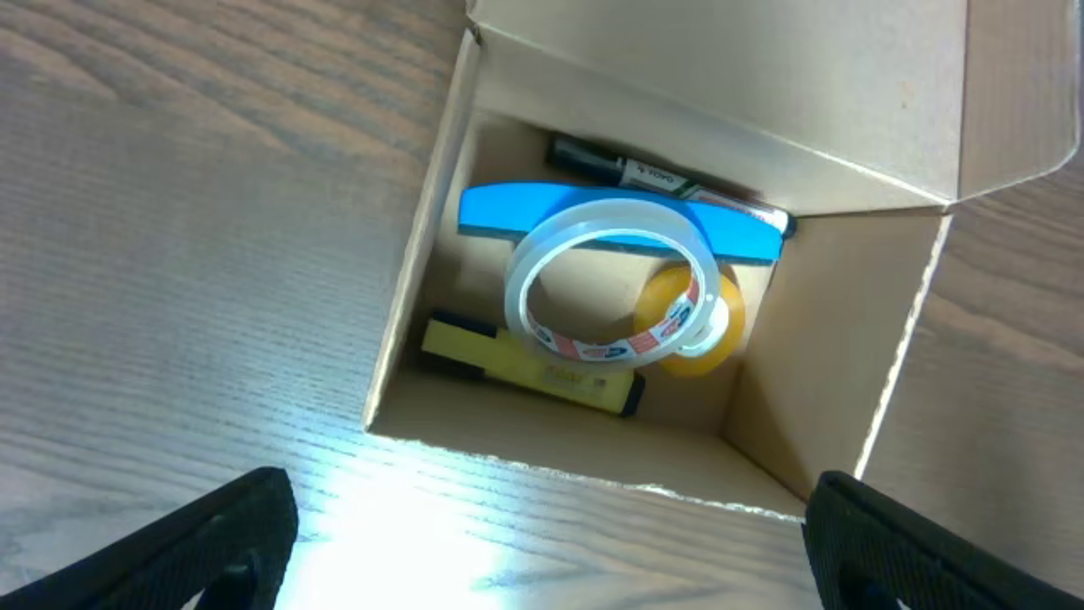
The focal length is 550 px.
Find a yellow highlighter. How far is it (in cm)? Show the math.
Position in the image: (471, 348)
Opposite edges: (426, 335), (638, 399)
Apparent size = sqrt((638 - 426)^2 + (399 - 335)^2) = 221 px
Real size: about 11.1 cm
Depth = focal length * real size / apparent size = 550 * 11.1 / 221 = 27.6 cm
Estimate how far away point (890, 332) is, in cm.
21.4
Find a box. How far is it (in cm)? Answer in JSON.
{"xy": [874, 109], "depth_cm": 19.7}
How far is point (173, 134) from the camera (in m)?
0.244
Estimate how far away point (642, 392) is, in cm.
29.6
